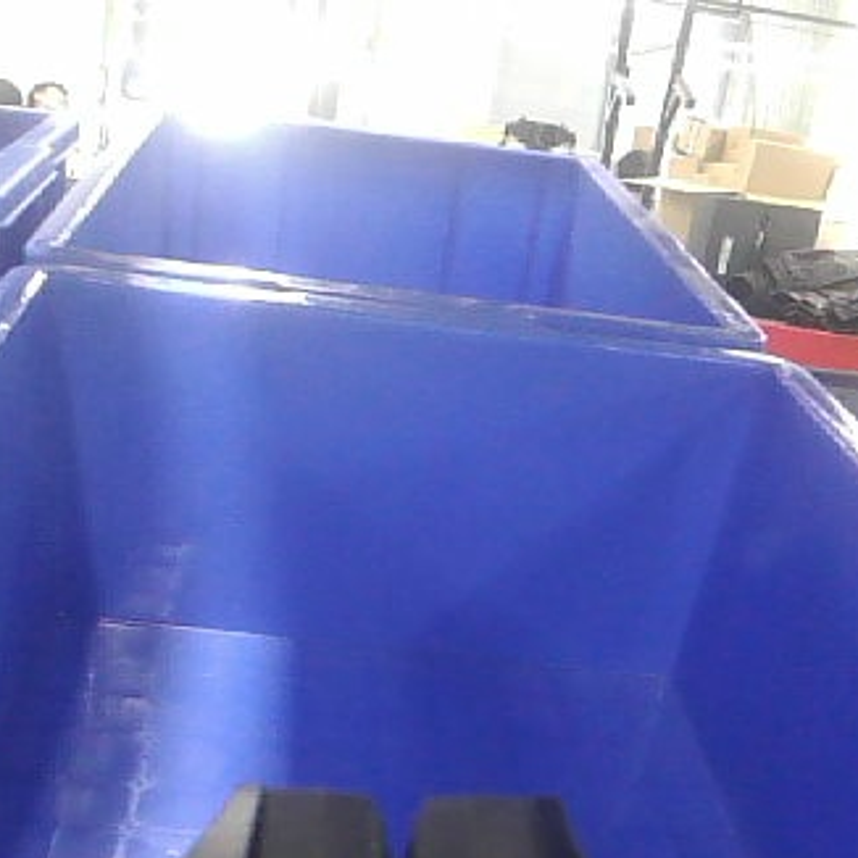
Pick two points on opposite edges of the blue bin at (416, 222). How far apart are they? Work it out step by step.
Actual size ≈ 33.1 cm
Endpoints: (84, 181), (687, 257)
Size in the image = √((687 - 84)² + (257 - 181)²) = 608 px
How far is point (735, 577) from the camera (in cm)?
57.5
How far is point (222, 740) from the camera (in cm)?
54.2
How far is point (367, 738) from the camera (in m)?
0.559
